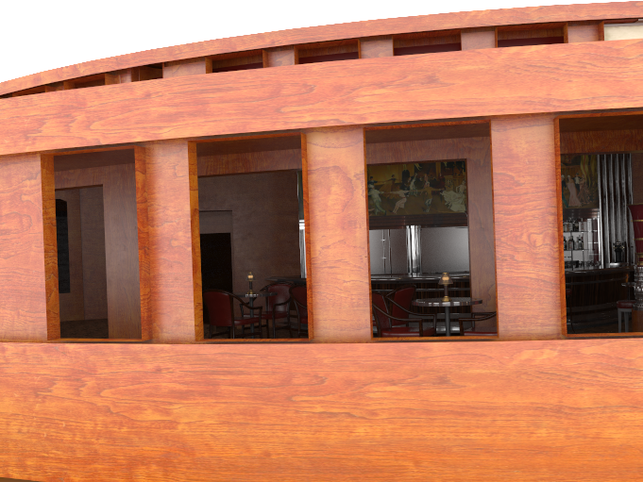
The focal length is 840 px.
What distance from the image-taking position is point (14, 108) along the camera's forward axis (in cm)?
635

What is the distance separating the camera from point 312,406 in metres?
5.68

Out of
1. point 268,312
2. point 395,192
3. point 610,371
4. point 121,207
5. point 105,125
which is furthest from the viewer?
point 395,192

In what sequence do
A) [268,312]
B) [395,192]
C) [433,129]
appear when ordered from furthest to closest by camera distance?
[395,192] → [268,312] → [433,129]

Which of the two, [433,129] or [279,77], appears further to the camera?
[433,129]

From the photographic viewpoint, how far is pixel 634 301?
11.4 meters

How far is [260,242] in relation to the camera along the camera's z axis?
17203 mm

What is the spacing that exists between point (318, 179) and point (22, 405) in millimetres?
2894

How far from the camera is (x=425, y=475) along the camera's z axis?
5552 mm

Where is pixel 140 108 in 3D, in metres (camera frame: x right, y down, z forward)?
(-1.31, -0.96, 5.99)

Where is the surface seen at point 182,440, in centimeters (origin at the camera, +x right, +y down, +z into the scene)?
(-99, 142, 590)

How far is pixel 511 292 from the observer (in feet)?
18.7

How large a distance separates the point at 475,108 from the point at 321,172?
113cm

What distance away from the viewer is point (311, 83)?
5.67 meters

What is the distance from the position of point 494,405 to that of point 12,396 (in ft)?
11.9

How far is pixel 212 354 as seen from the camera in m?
5.84

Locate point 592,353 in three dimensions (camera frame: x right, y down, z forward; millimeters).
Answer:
(1728, 718, 5441)

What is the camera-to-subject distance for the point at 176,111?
5.90 metres

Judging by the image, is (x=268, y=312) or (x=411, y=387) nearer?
(x=411, y=387)

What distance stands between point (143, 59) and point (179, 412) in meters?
4.70

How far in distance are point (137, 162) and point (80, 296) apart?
10.4 m

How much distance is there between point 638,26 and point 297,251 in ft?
33.0

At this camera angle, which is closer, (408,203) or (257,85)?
(257,85)
